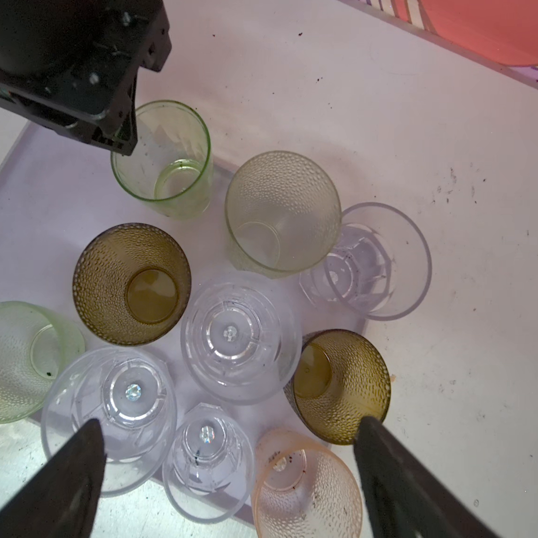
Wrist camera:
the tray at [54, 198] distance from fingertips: 29.8 cm
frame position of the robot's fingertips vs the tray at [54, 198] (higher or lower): lower
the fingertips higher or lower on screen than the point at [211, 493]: higher
